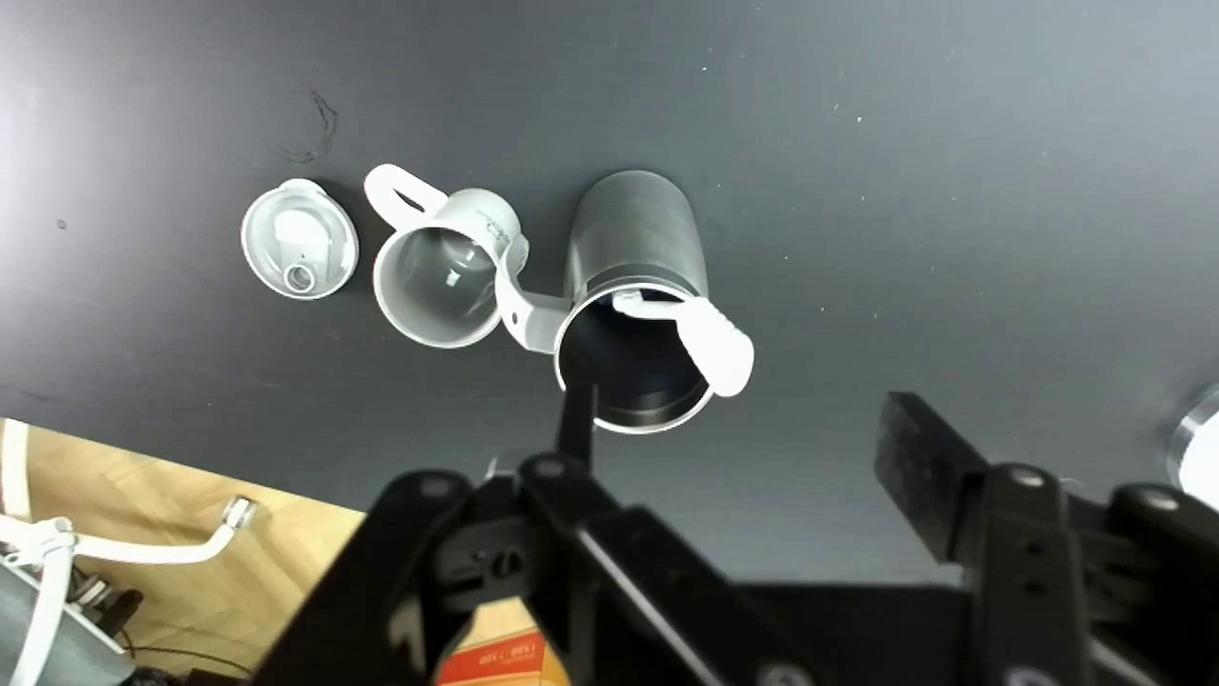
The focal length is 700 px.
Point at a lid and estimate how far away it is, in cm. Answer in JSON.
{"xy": [298, 232], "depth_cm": 54.4}
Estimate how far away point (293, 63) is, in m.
0.503
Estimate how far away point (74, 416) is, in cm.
63.4
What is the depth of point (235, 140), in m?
0.527
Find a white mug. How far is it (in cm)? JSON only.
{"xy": [454, 301], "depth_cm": 50.1}
